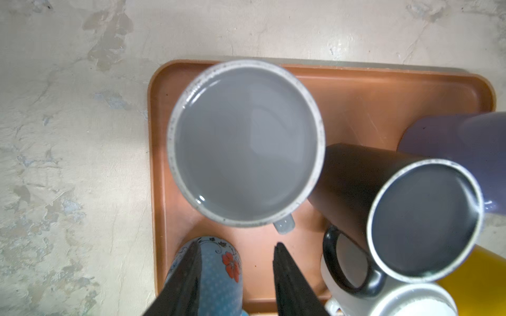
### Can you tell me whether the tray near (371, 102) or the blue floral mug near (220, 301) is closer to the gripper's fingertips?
The blue floral mug.

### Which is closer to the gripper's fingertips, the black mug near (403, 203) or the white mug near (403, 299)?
The black mug.

